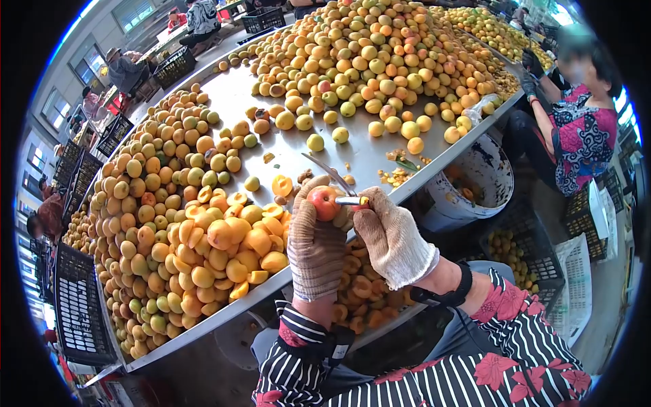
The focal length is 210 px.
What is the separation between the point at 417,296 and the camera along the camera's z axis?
0.286 meters

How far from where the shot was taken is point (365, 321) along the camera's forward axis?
515 mm

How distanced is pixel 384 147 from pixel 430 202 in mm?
277

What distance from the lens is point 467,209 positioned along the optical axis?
49.8cm

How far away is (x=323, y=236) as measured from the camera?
0.843ft

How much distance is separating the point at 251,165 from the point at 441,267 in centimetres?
50.4

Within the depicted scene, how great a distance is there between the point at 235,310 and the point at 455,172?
0.863m

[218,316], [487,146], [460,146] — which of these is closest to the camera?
[218,316]

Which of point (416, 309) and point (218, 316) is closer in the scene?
point (218, 316)

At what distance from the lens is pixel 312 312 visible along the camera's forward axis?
249mm

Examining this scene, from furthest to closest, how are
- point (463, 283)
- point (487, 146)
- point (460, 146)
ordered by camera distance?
point (487, 146) → point (460, 146) → point (463, 283)

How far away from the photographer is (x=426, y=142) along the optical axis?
50.9cm

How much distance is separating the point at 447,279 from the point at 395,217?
0.372 ft

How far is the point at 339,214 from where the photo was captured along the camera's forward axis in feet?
0.883

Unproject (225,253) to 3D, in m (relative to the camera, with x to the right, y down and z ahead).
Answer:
(-0.204, 0.083, 0.361)

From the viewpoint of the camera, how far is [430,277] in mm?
232

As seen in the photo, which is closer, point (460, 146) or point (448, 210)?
point (460, 146)

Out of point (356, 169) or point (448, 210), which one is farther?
point (448, 210)

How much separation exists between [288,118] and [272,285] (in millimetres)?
413

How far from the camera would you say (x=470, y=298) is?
0.737 ft

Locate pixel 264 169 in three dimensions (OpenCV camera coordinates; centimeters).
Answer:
(-17.5, -10.4, 51.4)

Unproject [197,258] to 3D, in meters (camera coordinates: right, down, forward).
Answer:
(-0.272, 0.099, 0.352)

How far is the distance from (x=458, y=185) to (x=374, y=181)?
0.430 metres
